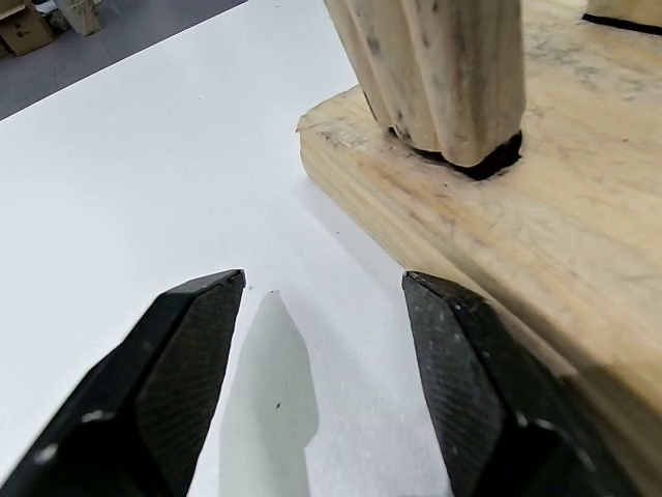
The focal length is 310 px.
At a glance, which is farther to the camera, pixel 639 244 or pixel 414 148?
pixel 414 148

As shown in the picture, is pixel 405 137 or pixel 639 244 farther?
pixel 405 137

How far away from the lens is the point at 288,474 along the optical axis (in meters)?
0.090

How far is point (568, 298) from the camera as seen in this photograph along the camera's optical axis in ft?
0.226

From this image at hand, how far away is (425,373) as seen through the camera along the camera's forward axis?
2.99 inches

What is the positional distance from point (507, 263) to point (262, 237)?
101 millimetres

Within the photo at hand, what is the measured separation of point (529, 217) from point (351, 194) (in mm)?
68

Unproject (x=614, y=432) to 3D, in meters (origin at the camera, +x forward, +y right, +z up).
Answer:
(0.064, 0.058, -0.034)

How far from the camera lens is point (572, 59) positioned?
11.9 cm

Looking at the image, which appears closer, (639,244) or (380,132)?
(639,244)

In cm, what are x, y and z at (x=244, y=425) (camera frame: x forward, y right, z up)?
(9.9, -2.7, -5.0)

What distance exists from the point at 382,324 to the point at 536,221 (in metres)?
0.056

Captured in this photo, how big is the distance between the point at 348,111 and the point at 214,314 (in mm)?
100

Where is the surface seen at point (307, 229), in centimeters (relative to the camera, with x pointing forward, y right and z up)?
(14.3, -1.1, 1.6)

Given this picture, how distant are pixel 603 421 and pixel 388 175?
8.6 centimetres

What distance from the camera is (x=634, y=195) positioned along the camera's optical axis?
0.078 m

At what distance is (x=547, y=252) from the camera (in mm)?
75

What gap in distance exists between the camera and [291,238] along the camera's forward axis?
0.463ft

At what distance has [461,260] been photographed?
8.8 centimetres

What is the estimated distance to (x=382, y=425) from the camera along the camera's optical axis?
0.304 feet

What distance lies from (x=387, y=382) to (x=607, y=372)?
0.055 meters
